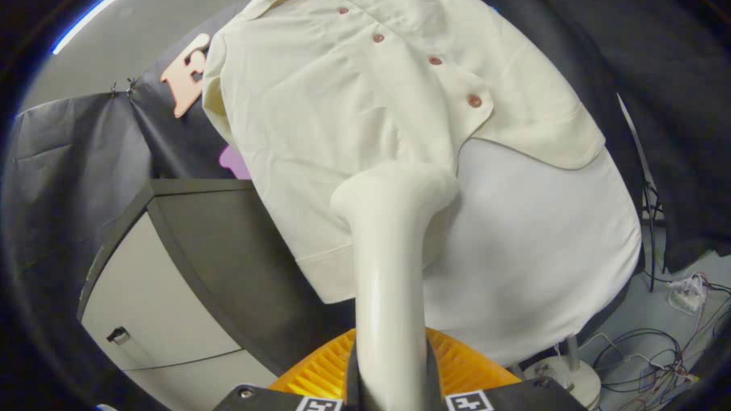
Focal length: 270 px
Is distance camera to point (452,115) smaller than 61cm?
yes
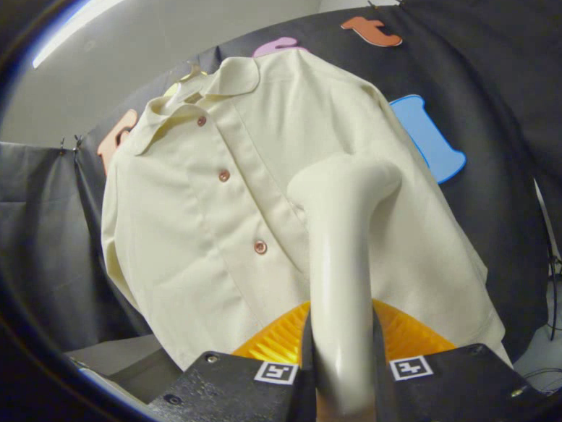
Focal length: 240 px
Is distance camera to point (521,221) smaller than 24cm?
no
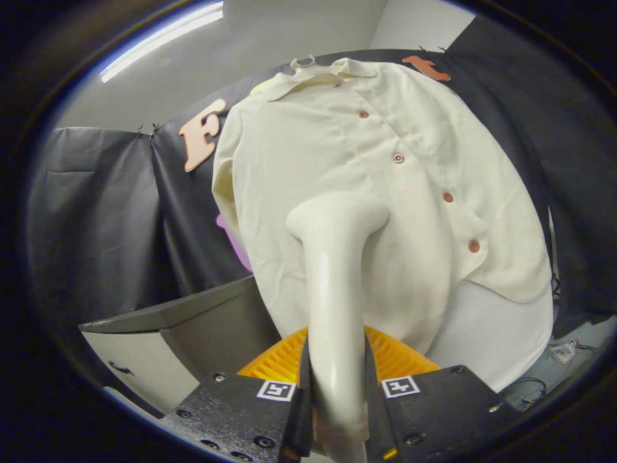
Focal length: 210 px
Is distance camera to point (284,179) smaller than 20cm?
no
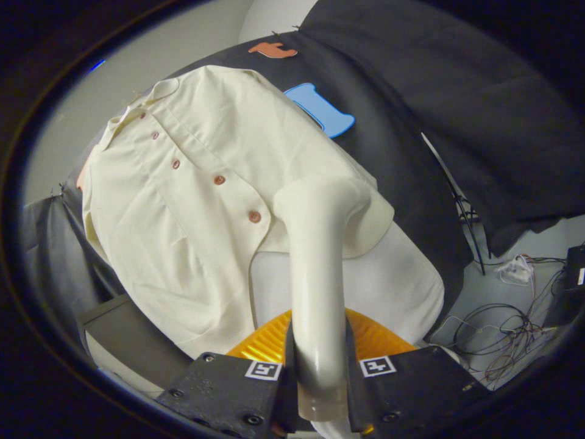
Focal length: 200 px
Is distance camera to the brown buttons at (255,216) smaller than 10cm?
no
